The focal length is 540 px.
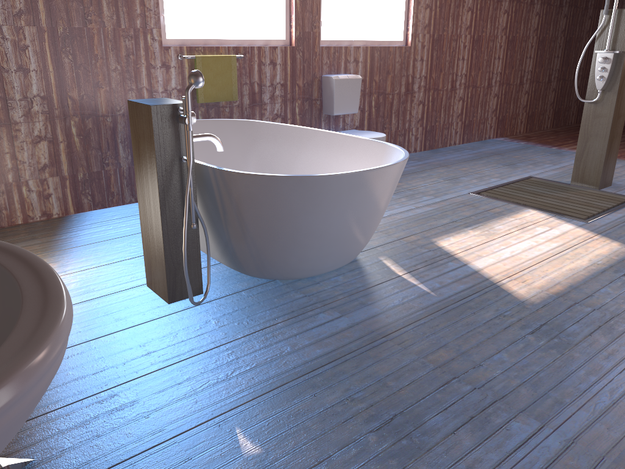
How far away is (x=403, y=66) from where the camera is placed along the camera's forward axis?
5763 millimetres

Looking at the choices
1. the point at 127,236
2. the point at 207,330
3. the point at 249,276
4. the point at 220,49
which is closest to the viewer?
the point at 207,330

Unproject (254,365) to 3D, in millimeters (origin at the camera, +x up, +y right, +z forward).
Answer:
(-523, -230, 2162)

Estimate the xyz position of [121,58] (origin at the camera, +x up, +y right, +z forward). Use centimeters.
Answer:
(127, -138, 392)

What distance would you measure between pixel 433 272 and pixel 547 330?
2.44 ft

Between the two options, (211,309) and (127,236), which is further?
(127,236)

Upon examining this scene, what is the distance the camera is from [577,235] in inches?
144

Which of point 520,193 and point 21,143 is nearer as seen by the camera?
point 21,143

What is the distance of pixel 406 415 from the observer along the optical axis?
188 centimetres

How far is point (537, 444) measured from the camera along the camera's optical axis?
1.75 metres

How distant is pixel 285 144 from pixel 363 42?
2131mm

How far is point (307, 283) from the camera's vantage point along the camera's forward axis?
2896mm

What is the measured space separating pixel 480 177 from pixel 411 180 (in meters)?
0.70

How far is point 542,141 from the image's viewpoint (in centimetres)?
707

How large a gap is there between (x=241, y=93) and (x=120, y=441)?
11.2ft

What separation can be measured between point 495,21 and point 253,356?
587 cm

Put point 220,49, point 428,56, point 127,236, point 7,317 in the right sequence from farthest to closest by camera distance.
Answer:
point 428,56 → point 220,49 → point 127,236 → point 7,317

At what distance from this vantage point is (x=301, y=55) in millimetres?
4902

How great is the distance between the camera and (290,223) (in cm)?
257

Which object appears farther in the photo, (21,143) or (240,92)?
(240,92)

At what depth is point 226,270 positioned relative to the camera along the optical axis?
3.04 meters

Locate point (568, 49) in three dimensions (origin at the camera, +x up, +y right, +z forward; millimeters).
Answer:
(2675, 3710, 7842)

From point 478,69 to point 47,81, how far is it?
493 centimetres
